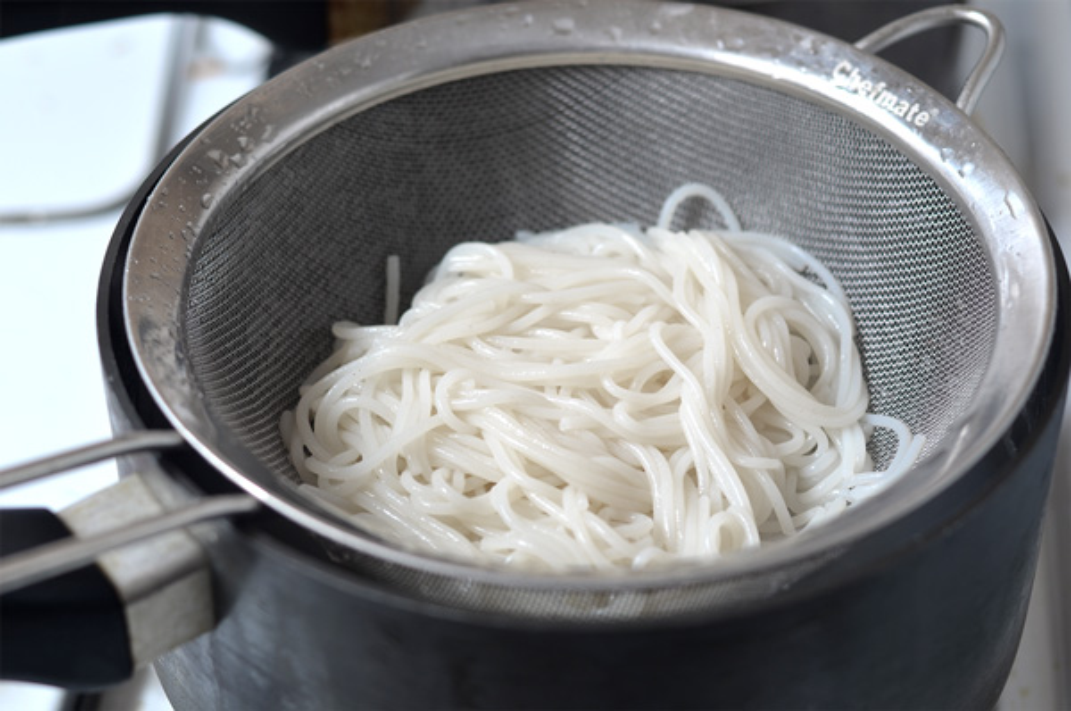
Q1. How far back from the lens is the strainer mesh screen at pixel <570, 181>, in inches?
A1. around 19.5in

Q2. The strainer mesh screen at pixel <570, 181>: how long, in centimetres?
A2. around 19.0cm

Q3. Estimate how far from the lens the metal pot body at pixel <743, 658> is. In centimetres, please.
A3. around 33.8cm

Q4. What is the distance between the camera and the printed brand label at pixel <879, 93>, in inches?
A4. around 17.2in

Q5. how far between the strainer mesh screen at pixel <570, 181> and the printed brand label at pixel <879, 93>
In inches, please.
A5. around 3.7in

